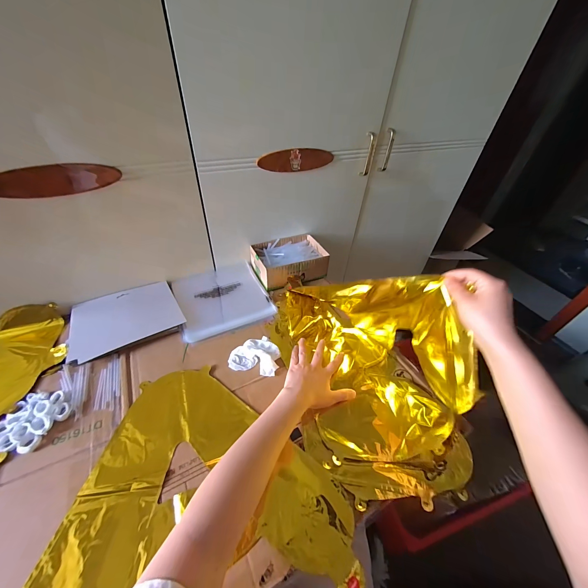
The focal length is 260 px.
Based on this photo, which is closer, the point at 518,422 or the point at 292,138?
the point at 518,422

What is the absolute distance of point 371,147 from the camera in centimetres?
65.9

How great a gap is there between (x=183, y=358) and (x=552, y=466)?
545 millimetres

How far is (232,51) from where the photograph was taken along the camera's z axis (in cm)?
56.7

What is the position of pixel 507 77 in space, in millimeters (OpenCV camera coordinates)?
(633, -642, 757)

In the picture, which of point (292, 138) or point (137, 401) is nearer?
point (137, 401)

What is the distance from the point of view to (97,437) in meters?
0.40

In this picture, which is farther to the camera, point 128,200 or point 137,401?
point 128,200

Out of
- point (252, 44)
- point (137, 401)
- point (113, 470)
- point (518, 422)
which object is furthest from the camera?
point (252, 44)

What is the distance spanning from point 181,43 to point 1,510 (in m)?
0.81

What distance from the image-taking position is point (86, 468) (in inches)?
14.39

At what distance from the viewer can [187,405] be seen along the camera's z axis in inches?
17.21

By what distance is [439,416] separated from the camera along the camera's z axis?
1.379 ft

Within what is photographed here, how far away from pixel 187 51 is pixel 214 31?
7.9 cm

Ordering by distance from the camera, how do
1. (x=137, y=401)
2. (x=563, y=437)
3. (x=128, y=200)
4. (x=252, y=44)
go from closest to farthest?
(x=563, y=437), (x=137, y=401), (x=252, y=44), (x=128, y=200)

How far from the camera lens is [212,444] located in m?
0.40

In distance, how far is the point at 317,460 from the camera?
1.286 ft

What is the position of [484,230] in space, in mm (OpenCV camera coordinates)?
(957, -318, 1287)

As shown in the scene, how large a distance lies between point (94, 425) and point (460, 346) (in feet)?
1.90

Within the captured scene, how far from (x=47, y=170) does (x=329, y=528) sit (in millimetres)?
697

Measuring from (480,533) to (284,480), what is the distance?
0.68 meters

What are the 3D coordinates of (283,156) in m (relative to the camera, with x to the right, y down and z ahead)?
(-0.024, -0.313, 0.581)

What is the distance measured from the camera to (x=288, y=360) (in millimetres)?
511
